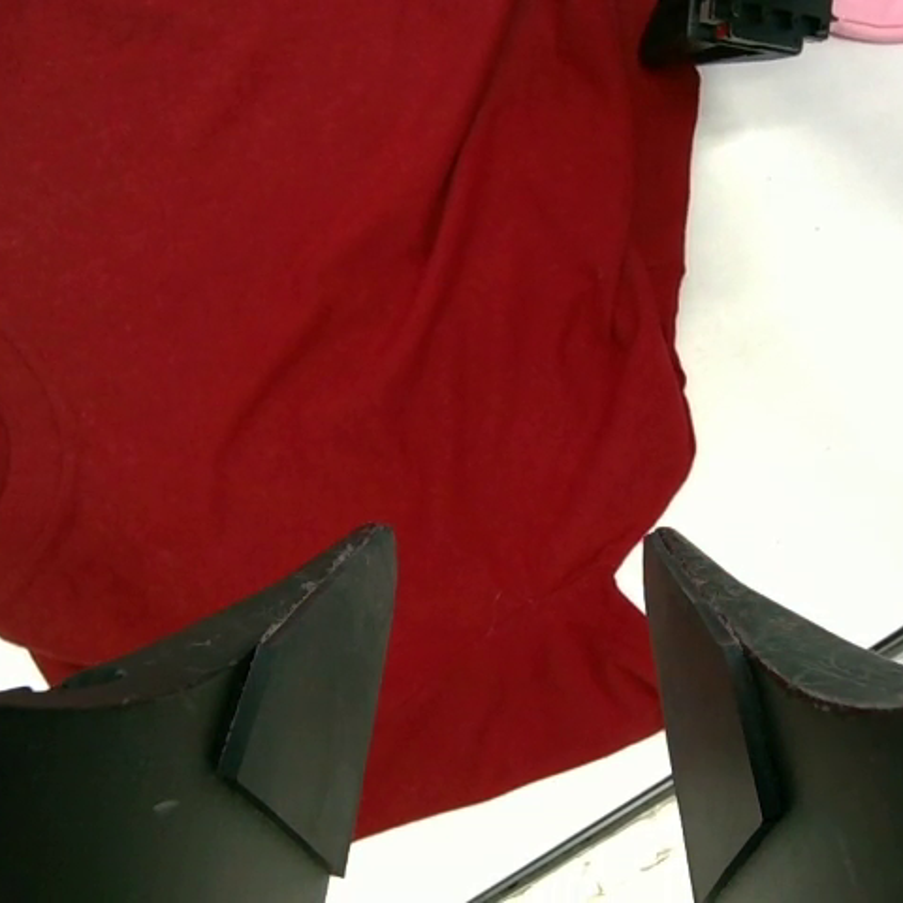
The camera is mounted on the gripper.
which way to nudge the arm for the red cloth located at column 303, row 271, left or right
Answer: left
How much more forward travel do the fingers need to be level with the red cloth located at column 303, row 271, in metres? Digits only.
Answer: 0.219
